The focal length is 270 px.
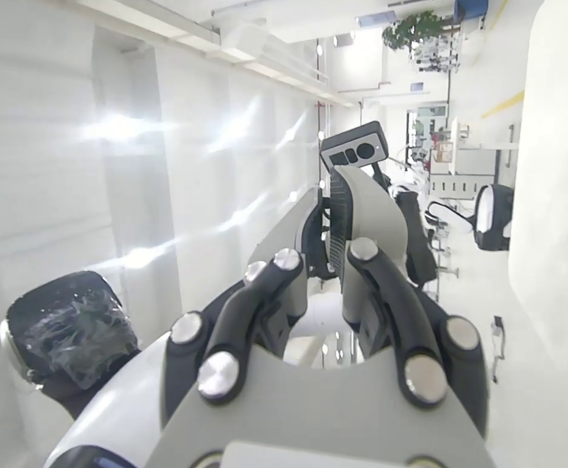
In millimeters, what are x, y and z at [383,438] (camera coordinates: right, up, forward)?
(20, -38, 57)

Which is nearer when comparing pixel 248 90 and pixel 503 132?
pixel 503 132

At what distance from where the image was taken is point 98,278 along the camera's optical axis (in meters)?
0.711

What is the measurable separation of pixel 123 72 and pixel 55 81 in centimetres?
89.2

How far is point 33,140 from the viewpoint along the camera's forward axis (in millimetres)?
4016

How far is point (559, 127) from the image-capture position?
0.337m

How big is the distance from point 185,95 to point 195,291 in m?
3.795

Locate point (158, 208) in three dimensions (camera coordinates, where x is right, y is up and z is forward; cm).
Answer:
(-216.7, 52.8, 517.4)

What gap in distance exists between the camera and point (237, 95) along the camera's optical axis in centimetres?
576.4

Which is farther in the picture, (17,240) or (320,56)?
(320,56)

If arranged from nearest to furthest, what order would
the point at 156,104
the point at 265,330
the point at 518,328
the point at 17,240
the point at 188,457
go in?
1. the point at 188,457
2. the point at 265,330
3. the point at 518,328
4. the point at 17,240
5. the point at 156,104

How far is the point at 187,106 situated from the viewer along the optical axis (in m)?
5.118

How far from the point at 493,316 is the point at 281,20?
584.6 cm

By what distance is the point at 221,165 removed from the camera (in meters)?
5.810

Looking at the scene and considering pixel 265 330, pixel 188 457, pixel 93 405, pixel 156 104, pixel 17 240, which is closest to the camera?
pixel 188 457

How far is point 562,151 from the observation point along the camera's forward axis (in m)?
0.330

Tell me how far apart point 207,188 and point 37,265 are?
257.0 centimetres

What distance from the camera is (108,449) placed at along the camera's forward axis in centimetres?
41.4

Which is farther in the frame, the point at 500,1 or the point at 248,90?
the point at 248,90

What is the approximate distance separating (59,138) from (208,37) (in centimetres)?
299.1

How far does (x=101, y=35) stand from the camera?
419.7 centimetres

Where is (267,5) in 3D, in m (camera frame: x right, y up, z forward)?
(-0.335, 4.388, 4.561)

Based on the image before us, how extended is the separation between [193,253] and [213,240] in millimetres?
450
